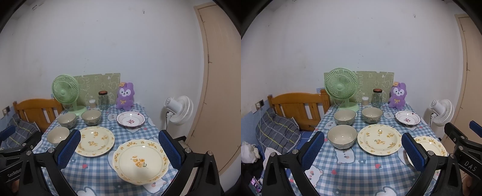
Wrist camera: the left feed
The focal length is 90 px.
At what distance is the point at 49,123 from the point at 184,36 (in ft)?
5.885

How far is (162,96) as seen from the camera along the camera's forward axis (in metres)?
0.859

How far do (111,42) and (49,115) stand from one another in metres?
0.932

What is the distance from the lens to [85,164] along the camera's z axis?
292mm

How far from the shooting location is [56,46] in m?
0.558

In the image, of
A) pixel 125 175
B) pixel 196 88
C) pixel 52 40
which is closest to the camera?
pixel 125 175

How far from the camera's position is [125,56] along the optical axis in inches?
26.97

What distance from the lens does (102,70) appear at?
2.342 feet

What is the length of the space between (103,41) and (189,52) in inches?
35.41

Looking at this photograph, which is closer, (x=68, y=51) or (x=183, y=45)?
(x=68, y=51)

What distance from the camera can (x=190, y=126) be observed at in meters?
1.097

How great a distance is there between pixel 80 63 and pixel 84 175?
2.469ft

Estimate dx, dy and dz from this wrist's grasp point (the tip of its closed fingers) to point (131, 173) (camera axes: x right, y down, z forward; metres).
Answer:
(0.039, 0.206, 0.125)

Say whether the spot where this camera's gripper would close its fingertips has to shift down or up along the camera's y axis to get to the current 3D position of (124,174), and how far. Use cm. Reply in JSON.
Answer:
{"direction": "down", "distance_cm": 19.9}

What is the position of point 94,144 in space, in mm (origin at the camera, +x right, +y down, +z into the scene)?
(-120, 191, 393)

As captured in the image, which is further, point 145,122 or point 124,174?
point 145,122

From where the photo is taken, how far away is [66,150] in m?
0.068

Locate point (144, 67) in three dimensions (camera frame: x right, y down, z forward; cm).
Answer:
(21.0, -30.7, 73.5)

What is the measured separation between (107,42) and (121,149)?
0.740 m

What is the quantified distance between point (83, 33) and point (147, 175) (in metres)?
0.969

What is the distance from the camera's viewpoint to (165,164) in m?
0.260

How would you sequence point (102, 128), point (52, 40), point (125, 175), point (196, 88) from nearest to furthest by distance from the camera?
point (125, 175) → point (102, 128) → point (52, 40) → point (196, 88)

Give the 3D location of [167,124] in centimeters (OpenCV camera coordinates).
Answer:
(45.8, 20.0, 79.2)

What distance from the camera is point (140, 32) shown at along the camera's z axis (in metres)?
0.606

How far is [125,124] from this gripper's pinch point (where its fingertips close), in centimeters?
43.0

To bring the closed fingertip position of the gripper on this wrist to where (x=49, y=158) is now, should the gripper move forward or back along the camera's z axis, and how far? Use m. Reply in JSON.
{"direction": "back", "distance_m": 0.081}

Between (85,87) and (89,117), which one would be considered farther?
(85,87)
